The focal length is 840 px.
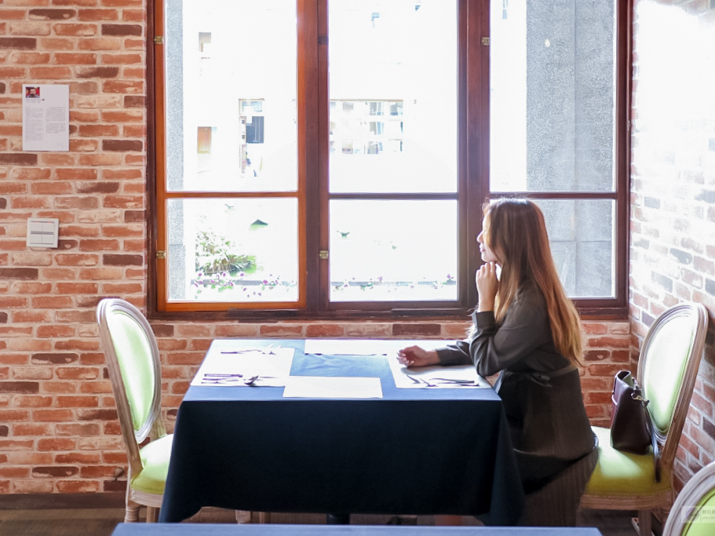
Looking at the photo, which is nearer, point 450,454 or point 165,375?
point 450,454

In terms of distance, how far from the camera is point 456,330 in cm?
375

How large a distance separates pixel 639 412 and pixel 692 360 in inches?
9.7

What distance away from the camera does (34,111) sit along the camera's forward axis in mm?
3563

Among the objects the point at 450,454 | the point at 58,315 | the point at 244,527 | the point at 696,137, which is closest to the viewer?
the point at 244,527

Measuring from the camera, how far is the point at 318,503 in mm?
2451

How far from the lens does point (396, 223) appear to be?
12.6 feet

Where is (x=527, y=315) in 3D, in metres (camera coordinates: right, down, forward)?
(0.54, 0.15, 2.69)

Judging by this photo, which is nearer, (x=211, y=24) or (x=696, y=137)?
(x=696, y=137)

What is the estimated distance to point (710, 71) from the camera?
9.59 ft

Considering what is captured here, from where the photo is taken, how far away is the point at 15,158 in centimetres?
359

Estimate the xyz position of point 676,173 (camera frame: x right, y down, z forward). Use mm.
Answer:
(1233, -366, 3247)

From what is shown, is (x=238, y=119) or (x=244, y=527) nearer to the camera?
(x=244, y=527)

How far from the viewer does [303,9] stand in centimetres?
371

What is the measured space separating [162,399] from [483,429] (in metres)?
1.77

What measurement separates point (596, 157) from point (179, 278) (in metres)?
1.97

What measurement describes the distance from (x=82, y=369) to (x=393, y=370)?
5.09 ft

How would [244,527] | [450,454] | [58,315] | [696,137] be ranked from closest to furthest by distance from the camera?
[244,527], [450,454], [696,137], [58,315]

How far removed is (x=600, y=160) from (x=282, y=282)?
1550mm

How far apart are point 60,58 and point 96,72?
16 centimetres

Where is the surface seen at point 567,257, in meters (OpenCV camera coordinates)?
(0.96, -0.05, 3.87)

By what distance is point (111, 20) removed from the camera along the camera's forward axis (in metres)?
3.56

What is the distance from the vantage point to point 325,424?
2.44 m
